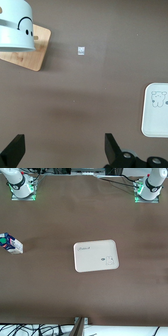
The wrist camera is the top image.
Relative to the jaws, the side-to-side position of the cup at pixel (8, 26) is 9.9 centimetres to the left.
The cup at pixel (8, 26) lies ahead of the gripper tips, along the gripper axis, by 7.4 centimetres.
